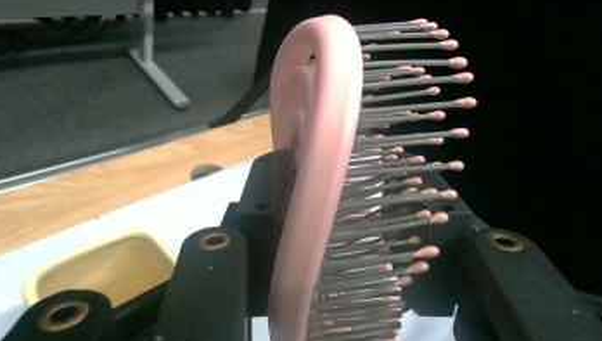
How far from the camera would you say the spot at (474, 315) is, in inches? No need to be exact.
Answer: 3 inches.
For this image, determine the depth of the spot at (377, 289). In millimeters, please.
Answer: 80 millimeters.
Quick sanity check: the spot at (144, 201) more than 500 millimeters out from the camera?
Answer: Nope.
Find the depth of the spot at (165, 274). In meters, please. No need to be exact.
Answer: 0.27 meters.
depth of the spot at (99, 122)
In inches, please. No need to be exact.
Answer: 55 inches.
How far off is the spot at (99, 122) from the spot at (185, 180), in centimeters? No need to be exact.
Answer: 111 centimeters.
